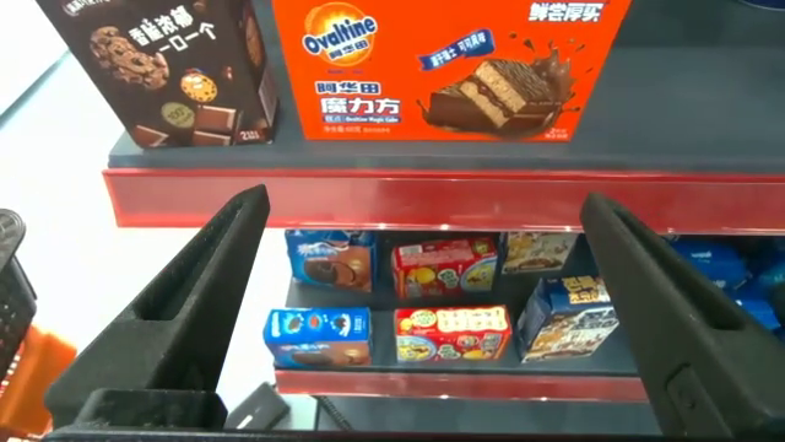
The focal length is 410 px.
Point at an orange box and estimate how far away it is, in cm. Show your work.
Position in the image: (448, 68)
Edges: (288, 71), (599, 71)
Size in pixels = 599 - 288 = 311 px
True size: about 15.7 cm
Distance = focal length * true size / size in pixels = 410 * 15.7 / 311 = 20.7 cm
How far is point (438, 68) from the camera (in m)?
0.202
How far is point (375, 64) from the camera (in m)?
0.201
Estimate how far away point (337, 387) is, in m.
0.572
